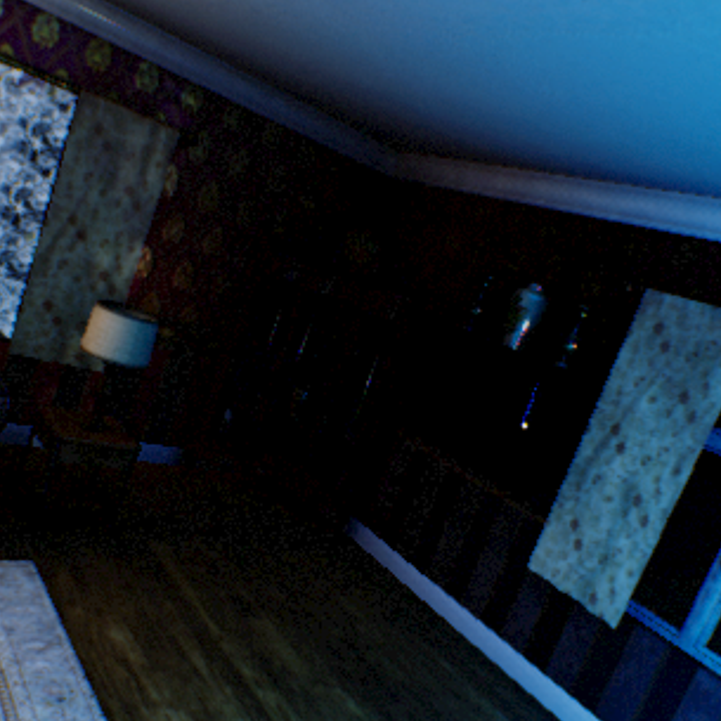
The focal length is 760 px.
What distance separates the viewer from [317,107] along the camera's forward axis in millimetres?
6110

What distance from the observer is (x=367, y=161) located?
6715 mm

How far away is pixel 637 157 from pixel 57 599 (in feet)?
12.7

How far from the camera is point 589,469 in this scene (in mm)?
4679

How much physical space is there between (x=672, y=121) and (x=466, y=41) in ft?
3.18

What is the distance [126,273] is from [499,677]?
154 inches

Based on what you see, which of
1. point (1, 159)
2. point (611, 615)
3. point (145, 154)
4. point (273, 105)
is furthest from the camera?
point (273, 105)

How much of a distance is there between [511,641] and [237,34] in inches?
167

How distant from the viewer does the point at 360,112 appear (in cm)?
569

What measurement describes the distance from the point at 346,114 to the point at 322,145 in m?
0.54

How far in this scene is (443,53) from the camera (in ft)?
11.9

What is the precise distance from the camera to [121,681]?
11.1ft

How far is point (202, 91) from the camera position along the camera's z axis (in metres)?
5.76

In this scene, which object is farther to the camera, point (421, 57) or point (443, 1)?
point (421, 57)

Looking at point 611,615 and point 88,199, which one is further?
point 88,199

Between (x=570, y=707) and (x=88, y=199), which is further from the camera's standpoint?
(x=88, y=199)

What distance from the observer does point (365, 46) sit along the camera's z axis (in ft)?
13.1

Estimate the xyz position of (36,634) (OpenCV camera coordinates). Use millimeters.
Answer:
(-1527, 1300, 3449)

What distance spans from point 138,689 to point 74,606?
0.71 m

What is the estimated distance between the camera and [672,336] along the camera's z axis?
14.6ft

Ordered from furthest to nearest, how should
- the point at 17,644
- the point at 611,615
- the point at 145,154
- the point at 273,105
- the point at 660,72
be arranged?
the point at 273,105 > the point at 145,154 > the point at 611,615 > the point at 17,644 > the point at 660,72

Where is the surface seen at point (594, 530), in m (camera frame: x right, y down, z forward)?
(1.41, 1.05, 4.55)

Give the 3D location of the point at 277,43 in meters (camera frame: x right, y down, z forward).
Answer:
(-0.49, -1.85, 4.59)
